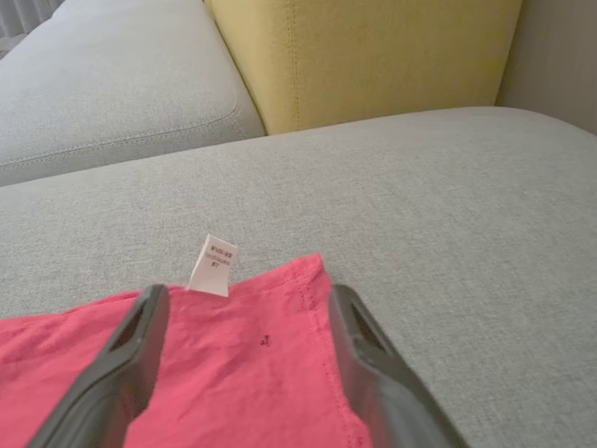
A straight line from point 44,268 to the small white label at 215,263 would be 12.8cm long.
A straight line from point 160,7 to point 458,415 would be 122.7cm long.
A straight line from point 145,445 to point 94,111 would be 53.6cm long.
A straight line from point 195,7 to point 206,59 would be 52.1cm long.
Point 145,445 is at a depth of 16.0cm.
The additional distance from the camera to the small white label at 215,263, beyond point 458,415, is 5.2cm.
